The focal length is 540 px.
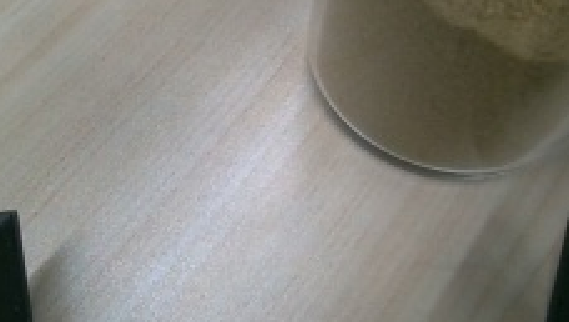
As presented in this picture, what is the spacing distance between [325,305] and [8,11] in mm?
135

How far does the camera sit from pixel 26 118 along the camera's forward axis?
0.150 m

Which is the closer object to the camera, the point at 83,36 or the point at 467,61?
the point at 467,61

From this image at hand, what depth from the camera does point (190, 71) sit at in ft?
0.529

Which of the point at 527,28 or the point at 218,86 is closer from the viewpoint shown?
the point at 527,28

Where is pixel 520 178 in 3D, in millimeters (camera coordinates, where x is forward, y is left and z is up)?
(152, -63, -5)

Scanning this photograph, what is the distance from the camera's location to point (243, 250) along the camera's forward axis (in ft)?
0.420

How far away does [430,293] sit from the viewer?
12.0cm

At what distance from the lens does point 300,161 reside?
0.150 m

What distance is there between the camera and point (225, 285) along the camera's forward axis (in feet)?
0.387

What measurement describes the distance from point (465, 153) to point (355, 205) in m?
0.030

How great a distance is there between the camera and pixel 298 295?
115 mm

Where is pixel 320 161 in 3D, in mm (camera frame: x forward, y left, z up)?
(150, -9, 0)

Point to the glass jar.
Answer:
(505, 33)

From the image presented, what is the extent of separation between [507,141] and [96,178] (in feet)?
0.341

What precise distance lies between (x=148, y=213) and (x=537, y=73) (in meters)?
0.094

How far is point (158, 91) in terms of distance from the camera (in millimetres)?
157
